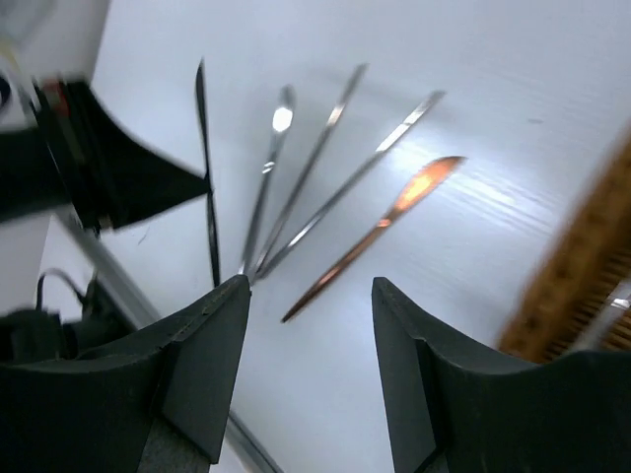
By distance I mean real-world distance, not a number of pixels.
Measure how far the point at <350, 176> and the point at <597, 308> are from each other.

They're about 193 millimetres apart.

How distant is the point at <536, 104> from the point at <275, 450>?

Best guess: 367 millimetres.

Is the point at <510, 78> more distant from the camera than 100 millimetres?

Yes

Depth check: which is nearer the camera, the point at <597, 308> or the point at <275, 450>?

That would be the point at <597, 308>.

